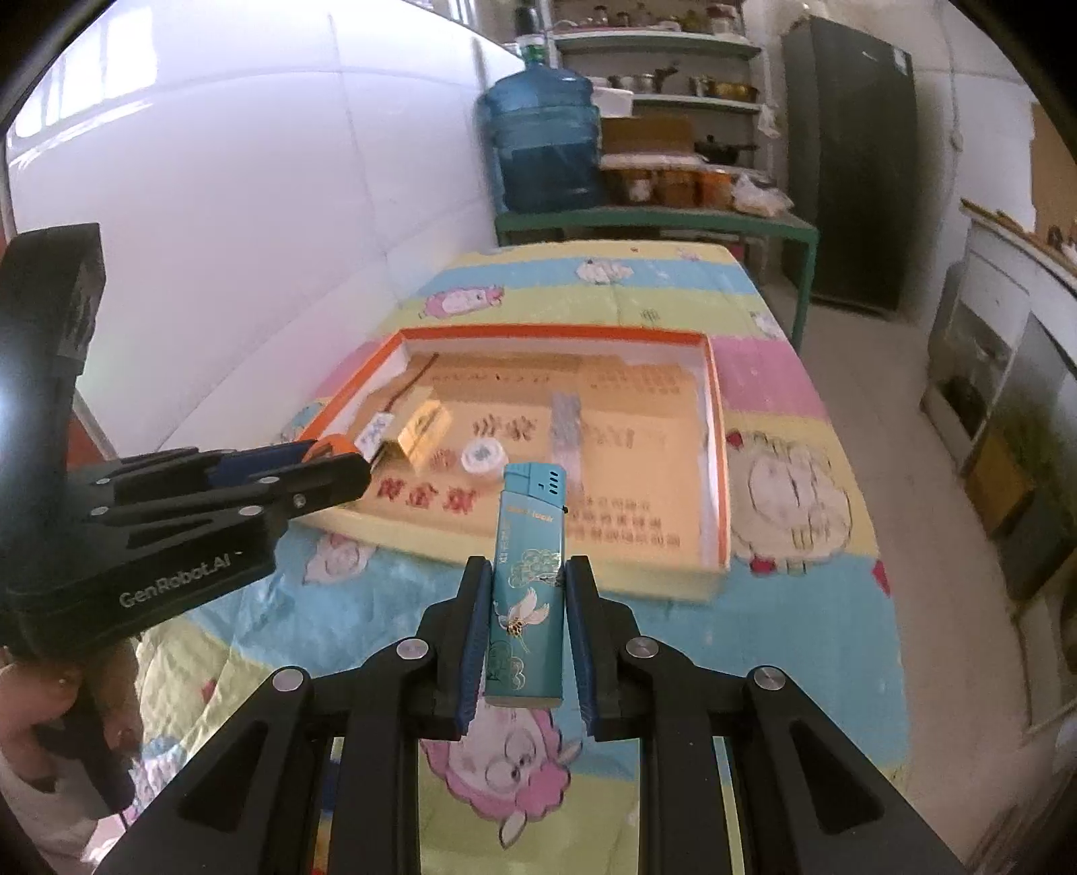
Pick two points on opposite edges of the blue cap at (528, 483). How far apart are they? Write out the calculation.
True span ≈ 2.1 cm
Opposite edges: (504, 481), (565, 487)
Span in pixels = √((565 - 504)² + (487 - 481)²) = 61 px
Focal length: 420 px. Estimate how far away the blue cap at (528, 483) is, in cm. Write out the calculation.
Depth = focal length · true span / span in pixels = 420 · 2.1 / 61 = 14.5 cm
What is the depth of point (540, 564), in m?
0.122
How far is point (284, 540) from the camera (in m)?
0.257
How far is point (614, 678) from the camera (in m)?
0.072
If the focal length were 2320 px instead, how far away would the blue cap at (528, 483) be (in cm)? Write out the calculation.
Depth = focal length · true span / span in pixels = 2320 · 2.1 / 61 = 79.9 cm
